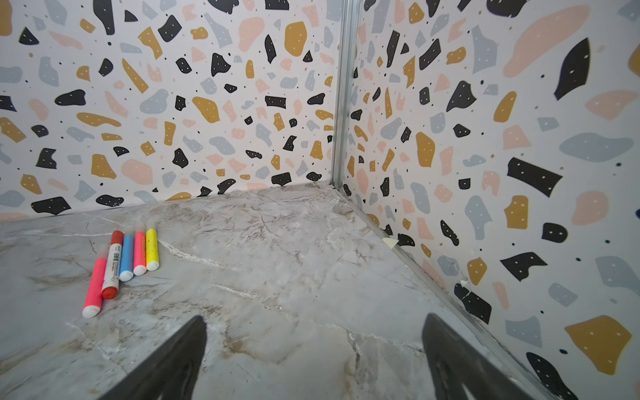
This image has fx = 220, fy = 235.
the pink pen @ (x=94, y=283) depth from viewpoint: 11.7 inches
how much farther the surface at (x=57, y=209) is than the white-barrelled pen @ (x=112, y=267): 6.4 inches
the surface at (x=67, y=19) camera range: 15.2 inches
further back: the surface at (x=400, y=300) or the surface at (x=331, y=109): the surface at (x=331, y=109)
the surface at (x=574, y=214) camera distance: 9.3 inches
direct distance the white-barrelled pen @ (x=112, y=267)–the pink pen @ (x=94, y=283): 1.1 inches
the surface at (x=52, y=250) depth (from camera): 14.5 inches
